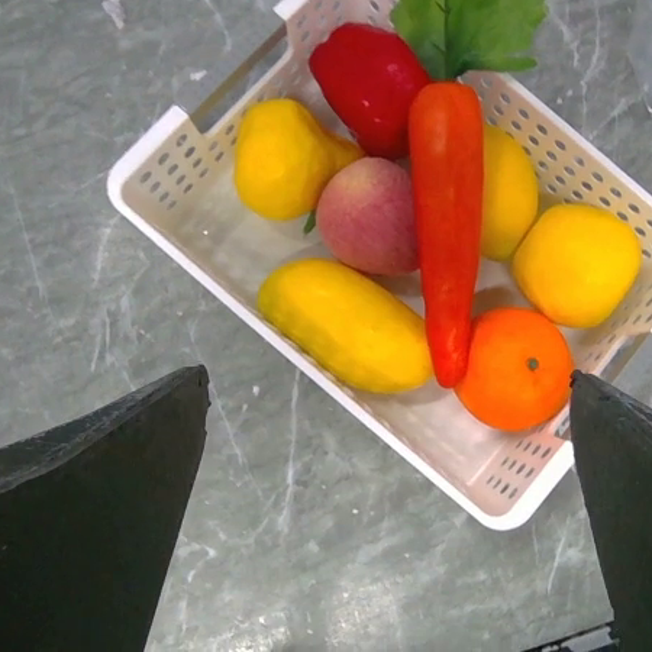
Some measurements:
Is the list [the red pepper at x=370, y=73, the orange at x=515, y=387] already sorted by image x from largest to smallest, with x growing rightward?

no

If grasping right here misses the orange at x=515, y=387, should the retry be further to the left or right in the camera view?

right

Which way must the camera pan, left or right, for the white slotted basket at x=497, y=470 to leave the frame without ever passing the middle?

left

Going from the top of the image toward the bottom, which do you get to later: the red pepper at x=370, y=73 or the orange at x=515, y=387?

the orange

